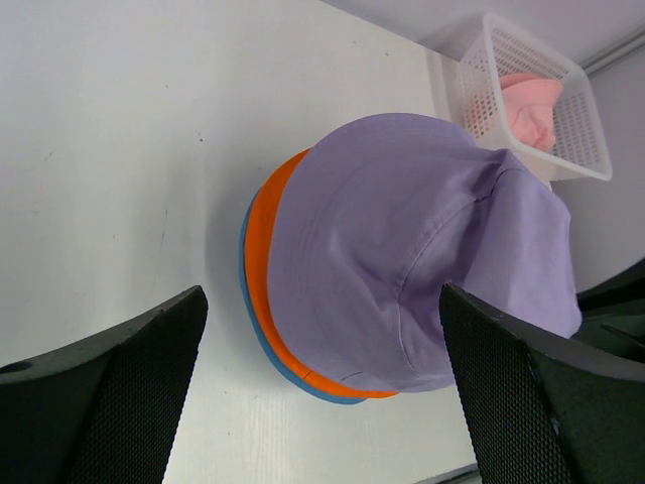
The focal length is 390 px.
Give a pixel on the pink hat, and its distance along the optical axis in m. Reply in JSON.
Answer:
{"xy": [531, 106], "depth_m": 0.760}

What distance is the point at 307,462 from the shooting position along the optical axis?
42.7 cm

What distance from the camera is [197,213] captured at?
430 mm

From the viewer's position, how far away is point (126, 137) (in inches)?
16.22

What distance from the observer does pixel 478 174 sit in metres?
0.239

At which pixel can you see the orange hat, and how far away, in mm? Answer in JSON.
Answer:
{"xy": [264, 262], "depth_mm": 329}

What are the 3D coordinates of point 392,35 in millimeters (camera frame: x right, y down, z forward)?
(120, -367, 690)

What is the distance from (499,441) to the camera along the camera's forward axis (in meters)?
0.100

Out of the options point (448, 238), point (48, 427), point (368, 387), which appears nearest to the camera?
point (48, 427)

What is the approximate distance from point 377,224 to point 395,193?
23mm

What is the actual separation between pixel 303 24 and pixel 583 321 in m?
0.534

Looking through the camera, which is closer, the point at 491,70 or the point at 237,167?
the point at 237,167

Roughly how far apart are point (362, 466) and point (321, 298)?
0.285 m

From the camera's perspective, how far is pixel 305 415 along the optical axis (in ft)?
1.437

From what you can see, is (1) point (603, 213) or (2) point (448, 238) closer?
(2) point (448, 238)

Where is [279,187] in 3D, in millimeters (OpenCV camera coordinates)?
(-39, -50, 342)

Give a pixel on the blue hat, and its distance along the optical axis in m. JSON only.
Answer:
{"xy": [242, 266], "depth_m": 0.339}

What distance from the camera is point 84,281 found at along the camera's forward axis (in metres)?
0.361

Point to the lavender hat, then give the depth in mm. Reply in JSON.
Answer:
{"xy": [403, 252], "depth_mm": 239}

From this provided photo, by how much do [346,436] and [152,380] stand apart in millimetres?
406

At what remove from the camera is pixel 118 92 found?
419 millimetres

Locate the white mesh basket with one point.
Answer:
[484,61]
